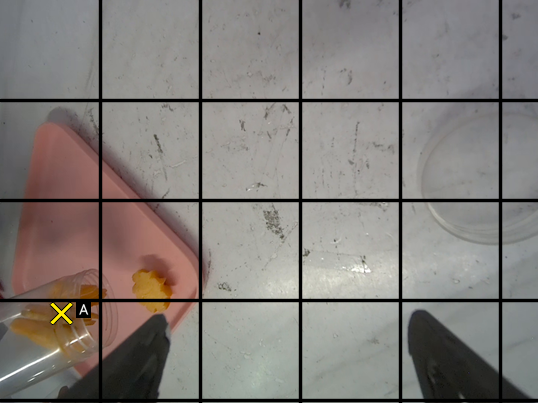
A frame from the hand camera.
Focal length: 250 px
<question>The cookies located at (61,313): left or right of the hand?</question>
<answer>left</answer>
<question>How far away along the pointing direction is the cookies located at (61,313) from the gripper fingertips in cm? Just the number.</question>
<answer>7.4</answer>
